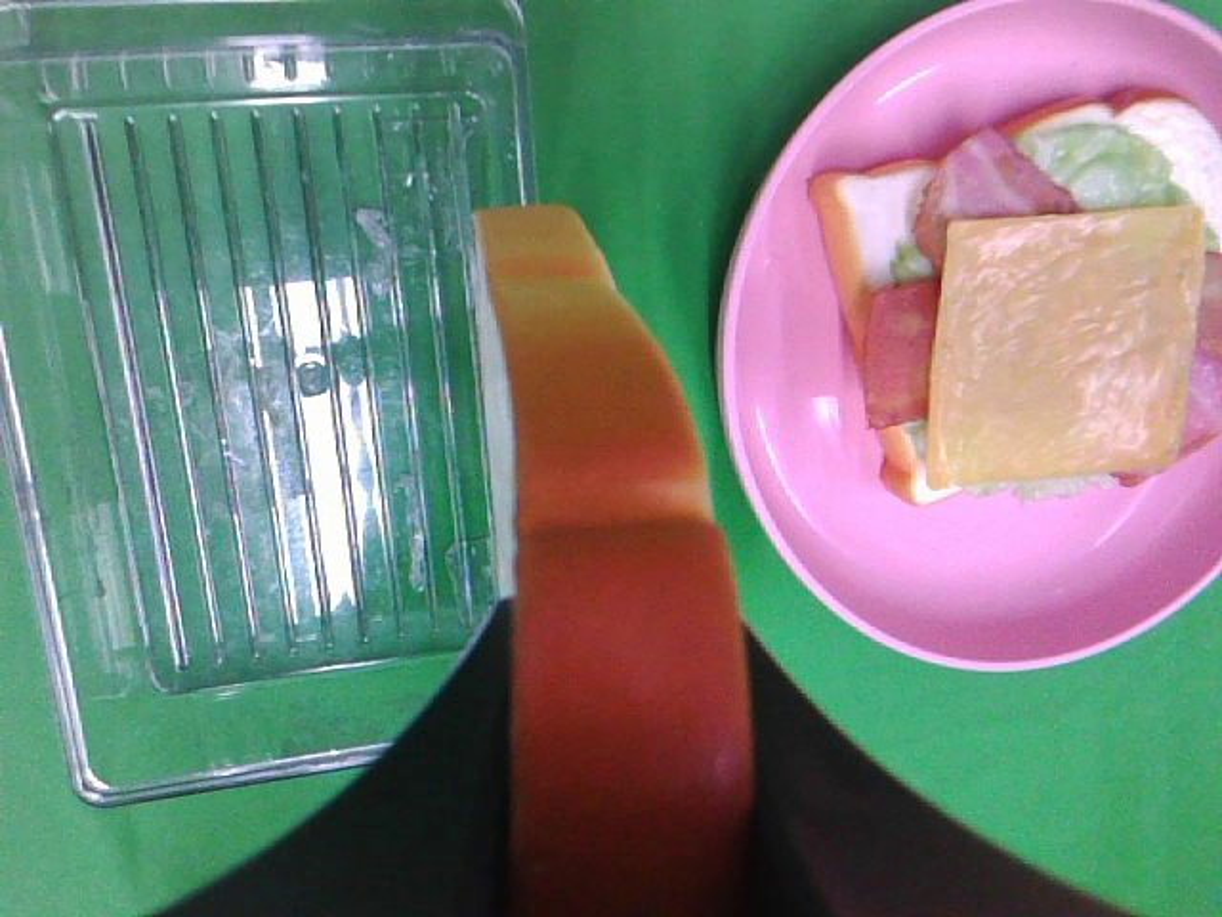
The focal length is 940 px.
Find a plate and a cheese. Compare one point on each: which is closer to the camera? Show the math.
Plate: at (990, 583), depth ≈ 32.8 cm
Cheese: at (1066, 314), depth ≈ 28.6 cm
Depths: 28.6 < 32.8
Closer: cheese
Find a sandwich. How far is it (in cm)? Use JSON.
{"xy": [1028, 276], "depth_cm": 28.0}
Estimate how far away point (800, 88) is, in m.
0.292
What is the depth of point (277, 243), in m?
0.272
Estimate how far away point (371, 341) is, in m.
0.283
